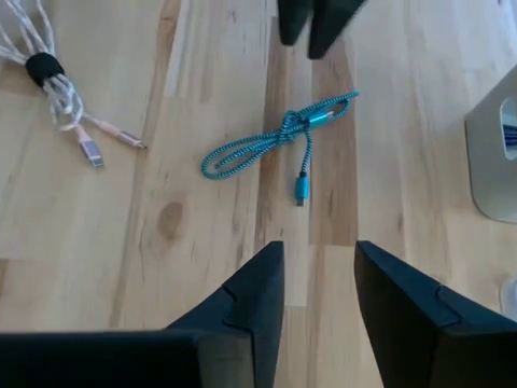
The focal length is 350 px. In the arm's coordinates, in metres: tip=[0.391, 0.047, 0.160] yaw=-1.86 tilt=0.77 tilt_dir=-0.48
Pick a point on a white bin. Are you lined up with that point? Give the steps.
White bin: at (507, 171)
Going straight down, the gripper lands at: (264, 302)
Offset right in the image ≈ 0.197 m
Offset up in the image ≈ 0.105 m
Image right, in the arm's axes = (cos(yaw), sin(yaw)) = (cos(-1.86), sin(-1.86)) = (-0.285, -0.958)
Image up, in the arm's axes = (-sin(yaw), cos(yaw)) = (0.958, -0.285)
Move = offset right × image right + offset up × image up = 0.197 × (-0.285, -0.958) + 0.105 × (0.958, -0.285) = (0.044, -0.219) m
New position = tip + move = (0.391, 0.047) + (0.044, -0.219) = (0.435, -0.172) m
Length of the move = √(0.044² + (-0.219)²) = 0.223 m
Lined up (within 0.02 m)? 0.223 ≥ 0.02, so no
